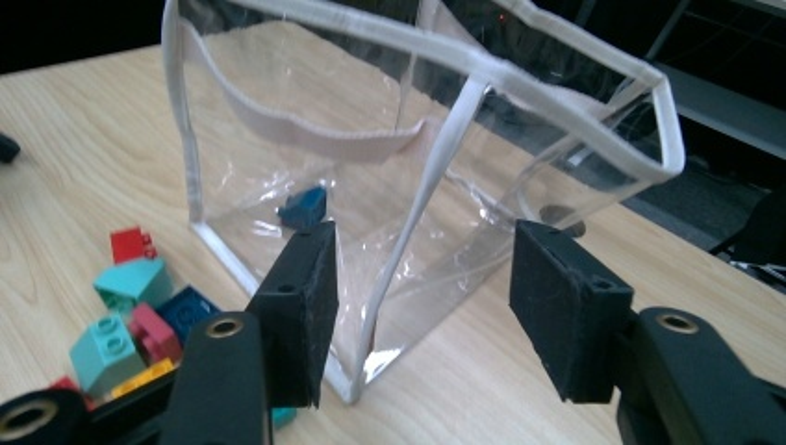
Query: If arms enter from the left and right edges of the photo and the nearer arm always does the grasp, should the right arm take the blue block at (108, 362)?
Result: No.
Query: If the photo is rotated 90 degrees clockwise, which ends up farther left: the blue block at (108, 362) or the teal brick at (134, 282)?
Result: The blue block.
